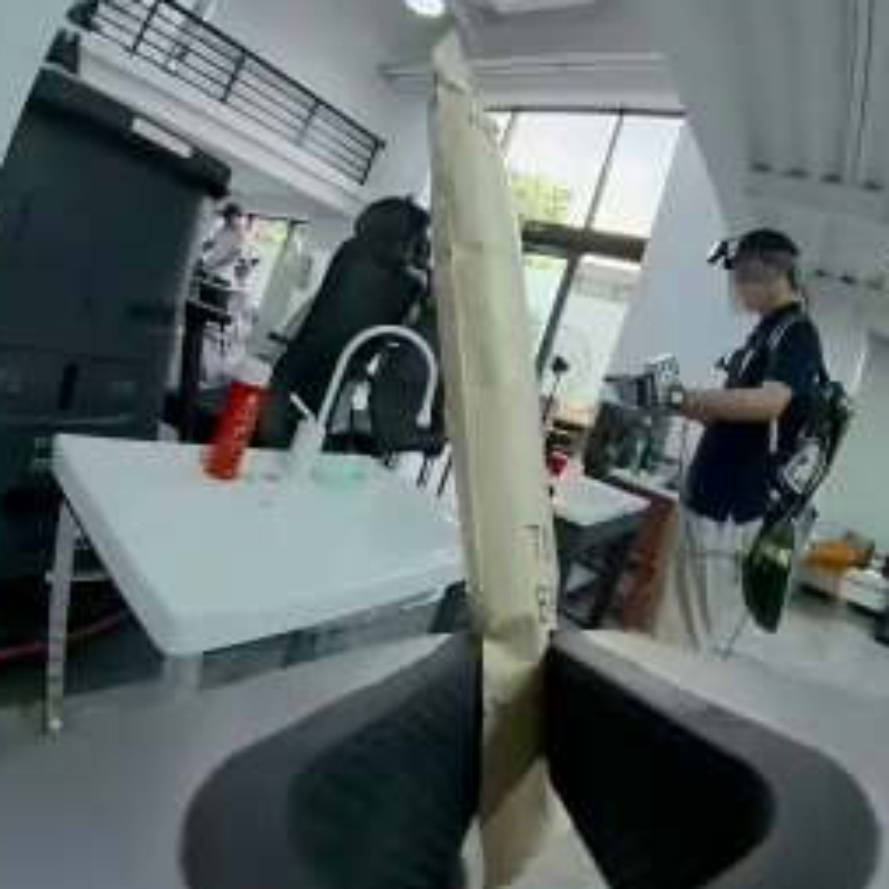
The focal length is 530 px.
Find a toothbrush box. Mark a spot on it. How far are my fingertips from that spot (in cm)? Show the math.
Where the fingertips would meet: at (547, 623), depth ≈ 11.0 cm
Toothbrush box: at (488, 432), depth ≈ 10.5 cm
Forward = object depth − fingertip depth = 10.5 − 11.0 = -0.5 cm
Right of the fingertips ≈ -1.2 cm
Down from the fingertips ≈ -4.3 cm
Straight-line distance = √(forward² + right² + down²) = √((-0.5)² + (-1.2)² + (-4.3)²) = 4.5 cm
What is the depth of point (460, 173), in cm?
11.1
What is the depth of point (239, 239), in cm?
504.7
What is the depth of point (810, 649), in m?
3.18
